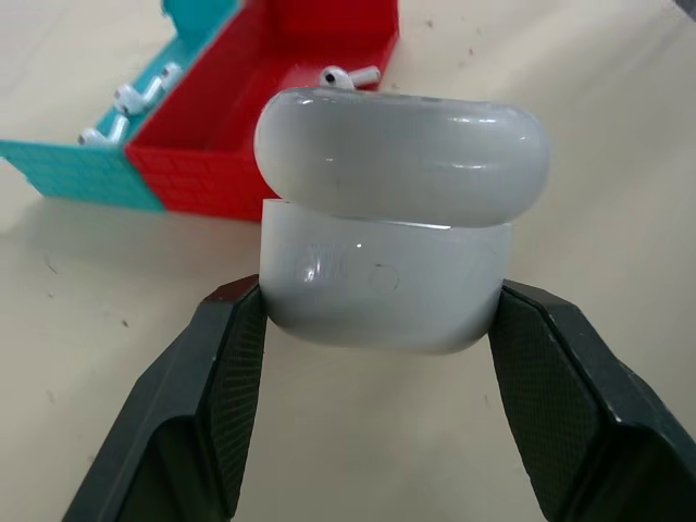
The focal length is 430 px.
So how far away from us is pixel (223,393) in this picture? Approx. 6.6 cm.
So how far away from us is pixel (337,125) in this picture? Approx. 7.4 cm.
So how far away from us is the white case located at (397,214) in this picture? Approx. 7.9 cm.
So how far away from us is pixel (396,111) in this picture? Approx. 7.4 cm.
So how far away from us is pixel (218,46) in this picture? Approx. 23.5 cm.
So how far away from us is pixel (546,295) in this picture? Approx. 8.3 cm.
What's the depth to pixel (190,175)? Approx. 18.0 cm.
